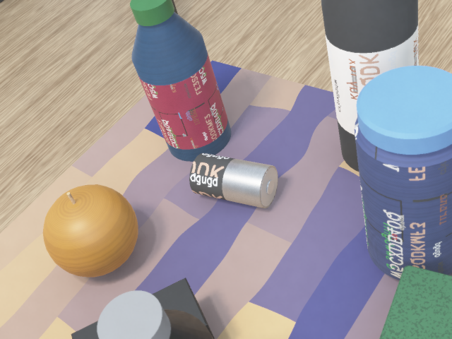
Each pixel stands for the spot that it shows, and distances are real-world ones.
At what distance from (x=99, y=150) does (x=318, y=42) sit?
1194 millimetres

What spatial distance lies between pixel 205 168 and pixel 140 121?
13.6cm

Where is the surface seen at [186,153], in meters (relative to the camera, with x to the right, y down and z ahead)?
(-0.034, -0.013, 0.518)

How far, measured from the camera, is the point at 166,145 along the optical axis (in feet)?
1.791

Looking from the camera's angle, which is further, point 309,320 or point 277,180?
point 277,180

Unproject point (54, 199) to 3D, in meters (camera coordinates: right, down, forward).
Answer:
(-0.149, 0.026, 0.531)

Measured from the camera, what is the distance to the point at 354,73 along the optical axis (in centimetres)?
40.1

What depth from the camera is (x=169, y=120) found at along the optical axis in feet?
1.616

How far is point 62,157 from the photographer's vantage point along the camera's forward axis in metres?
1.564

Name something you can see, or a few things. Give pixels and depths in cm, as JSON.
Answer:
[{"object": "battery", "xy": [234, 180], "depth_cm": 45.6}, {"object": "jar", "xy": [407, 168], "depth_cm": 31.5}]

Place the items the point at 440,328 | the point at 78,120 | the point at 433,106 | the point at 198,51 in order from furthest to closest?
the point at 78,120 → the point at 198,51 → the point at 440,328 → the point at 433,106

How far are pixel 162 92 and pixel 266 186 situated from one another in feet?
0.357

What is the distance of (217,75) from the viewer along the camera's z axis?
60.0 centimetres

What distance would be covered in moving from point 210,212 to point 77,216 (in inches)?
4.22

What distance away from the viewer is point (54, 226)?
16.73 inches

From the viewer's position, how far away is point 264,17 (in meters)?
1.796

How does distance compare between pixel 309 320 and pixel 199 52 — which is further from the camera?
pixel 199 52

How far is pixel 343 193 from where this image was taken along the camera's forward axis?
0.461 m
